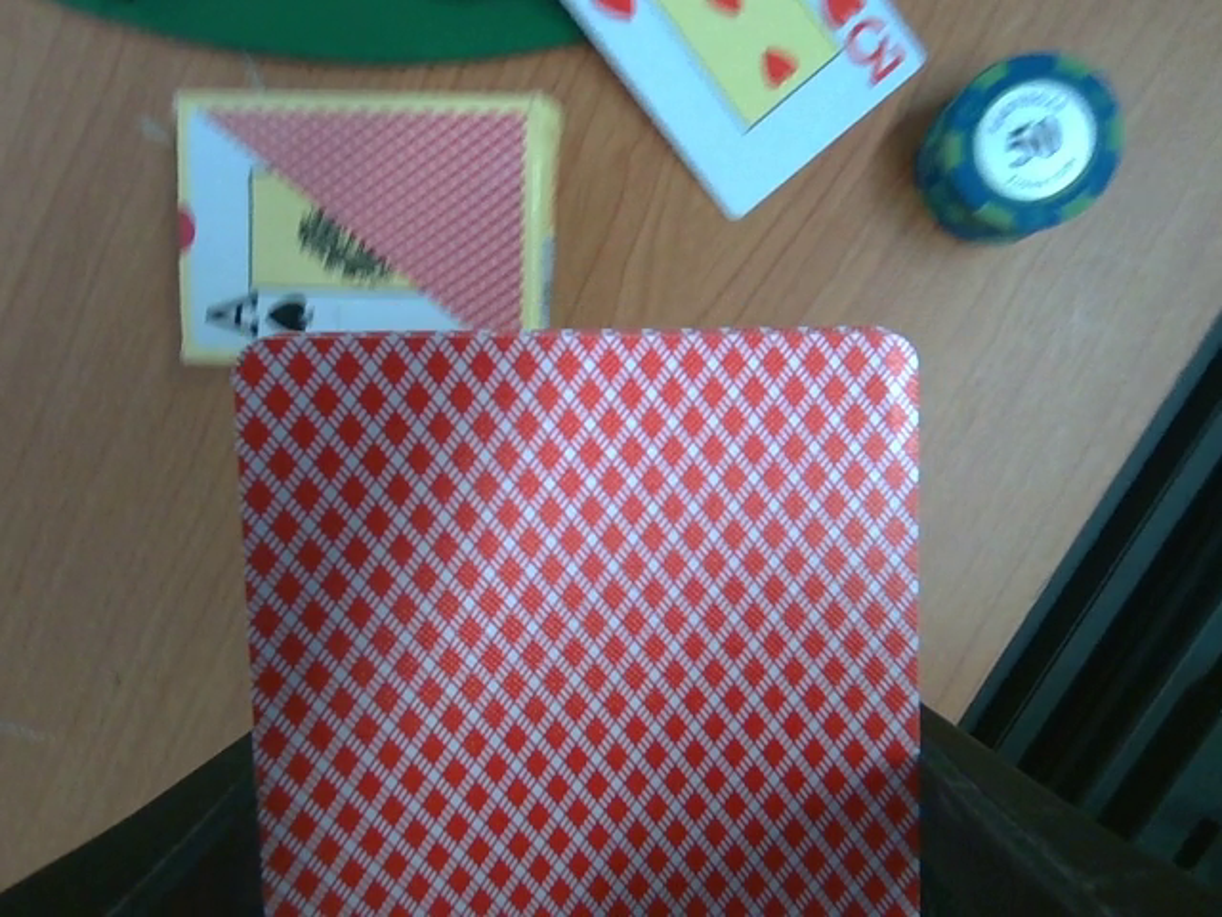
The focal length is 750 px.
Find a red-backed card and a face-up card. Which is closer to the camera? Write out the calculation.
Red-backed card: pixel (583, 583), depth ≈ 6.6 cm
Face-up card: pixel (753, 85), depth ≈ 19.0 cm
Compare the depths: 6.6 < 19.0
Closer to the camera: red-backed card
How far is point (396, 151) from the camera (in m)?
0.179
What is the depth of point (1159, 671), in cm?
20.8
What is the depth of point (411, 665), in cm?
6.5
